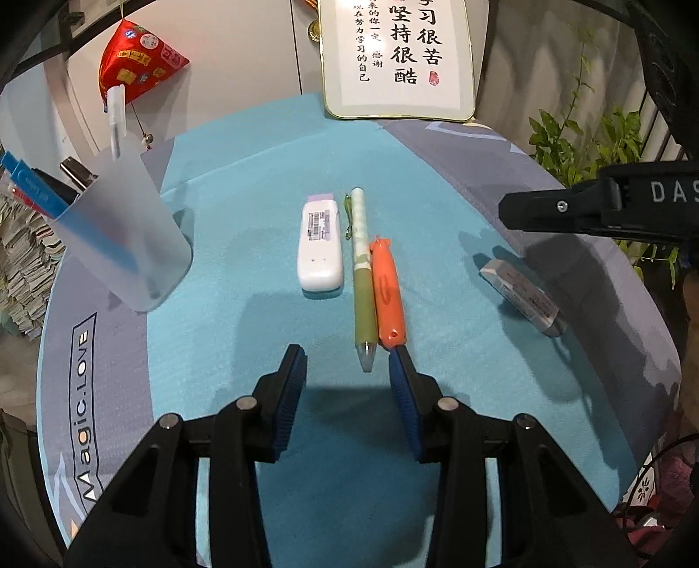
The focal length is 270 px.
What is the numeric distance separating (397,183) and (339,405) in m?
0.166

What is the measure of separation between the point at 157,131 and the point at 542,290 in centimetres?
72.0

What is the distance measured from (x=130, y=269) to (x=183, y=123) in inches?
21.24

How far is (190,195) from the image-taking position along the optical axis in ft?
0.681

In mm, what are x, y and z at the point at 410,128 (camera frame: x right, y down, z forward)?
(66, -176, 258)

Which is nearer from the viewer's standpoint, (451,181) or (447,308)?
(447,308)

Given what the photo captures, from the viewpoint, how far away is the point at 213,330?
0.136 metres

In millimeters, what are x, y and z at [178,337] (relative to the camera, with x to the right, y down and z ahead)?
(-102, 31, 133)

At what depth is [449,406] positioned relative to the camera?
0.070 meters

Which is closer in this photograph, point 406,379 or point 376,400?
point 406,379

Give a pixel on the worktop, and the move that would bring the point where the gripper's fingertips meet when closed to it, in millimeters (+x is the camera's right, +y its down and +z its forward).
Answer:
(271, 144), offset (-84, -183, 116)

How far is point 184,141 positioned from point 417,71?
32.6 cm

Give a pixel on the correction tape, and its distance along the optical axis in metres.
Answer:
[320, 244], 0.143 metres

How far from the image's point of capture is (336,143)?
23.9cm

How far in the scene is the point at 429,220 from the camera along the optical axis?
0.176m

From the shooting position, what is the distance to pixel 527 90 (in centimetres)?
48.1

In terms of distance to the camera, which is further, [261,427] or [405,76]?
[405,76]

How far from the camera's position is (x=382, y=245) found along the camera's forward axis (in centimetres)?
15.2

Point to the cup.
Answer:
(119, 244)

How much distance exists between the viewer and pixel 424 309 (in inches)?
5.49
